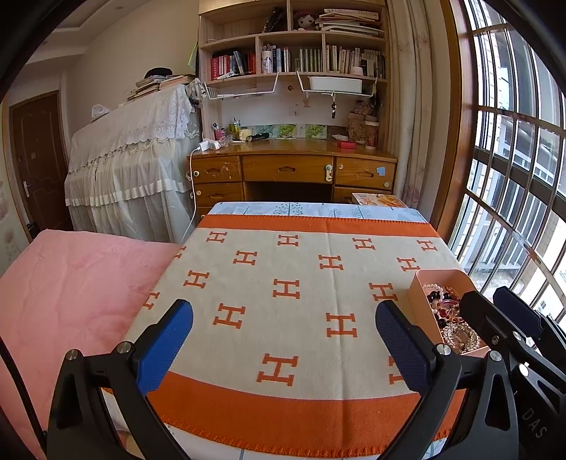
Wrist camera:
[request] What depth does the camera see the surface at (x=204, y=417) at? Report lengths in centimetres. Round it.
[reply] 19
[request] Does the surface at (x=354, y=168) appear deeper in the image than the surface at (x=219, y=412)?
[reply] yes
[request] Kindly provide the distance between the surface at (x=350, y=244) and the surface at (x=310, y=193). Report lengths in centimetres. Round it.
[reply] 77
[request] From this vantage point, how far off is the surface at (x=350, y=244)? Report lengths in centimetres. Round it.
[reply] 47
[request] If you stretched a string from the surface at (x=219, y=412) straight to the surface at (x=131, y=97), how long would it be? Report lengths in centimetres. Round it.
[reply] 195
